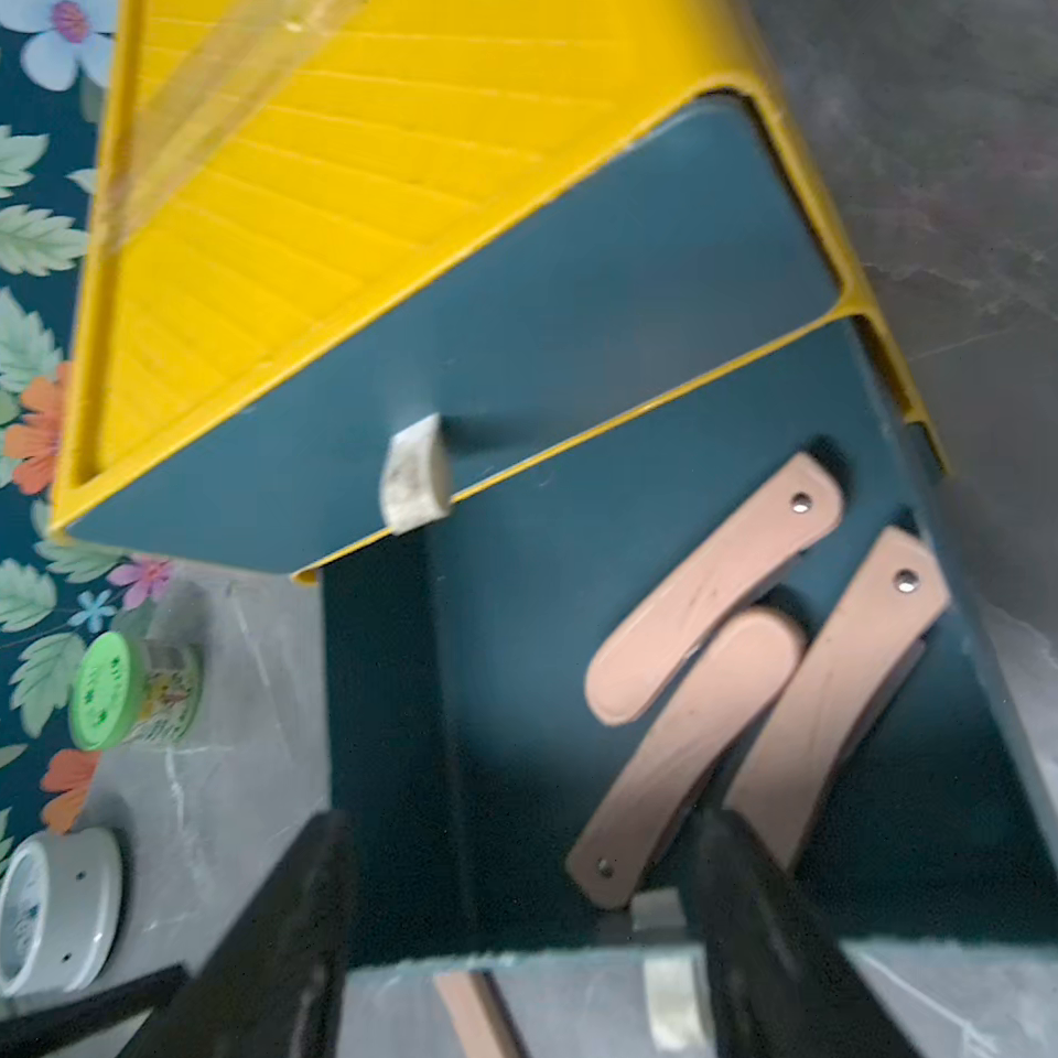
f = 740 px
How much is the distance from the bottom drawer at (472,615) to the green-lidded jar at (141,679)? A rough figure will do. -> ~31 centimetres
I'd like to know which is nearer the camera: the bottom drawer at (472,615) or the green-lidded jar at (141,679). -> It looks like the bottom drawer is nearer.
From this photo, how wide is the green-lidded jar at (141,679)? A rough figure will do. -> roughly 8 centimetres
